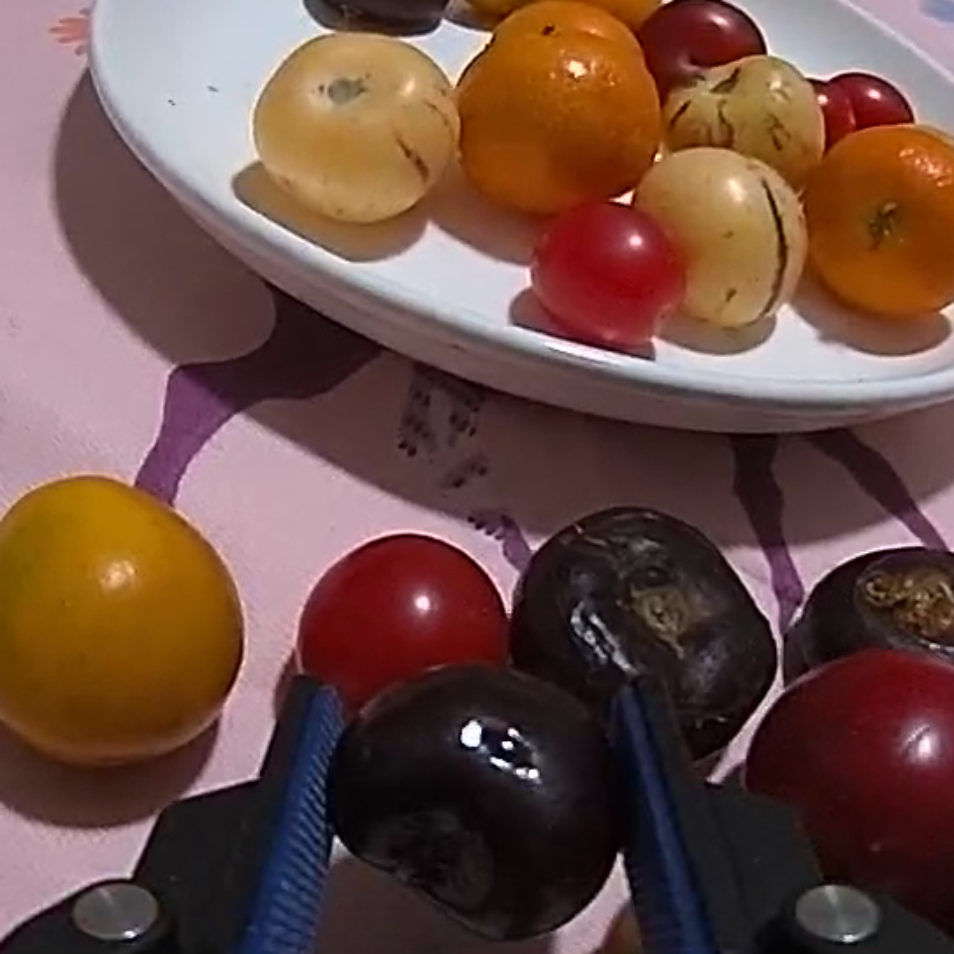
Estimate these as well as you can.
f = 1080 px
Input: Determine whether the dark fruit at <471, 780> is wider than 80 millimeters. Yes or no?
Output: No
Input: Which has the larger depth value, the smooth white plate or the dark fruit at <471, 780>?
Output: The smooth white plate
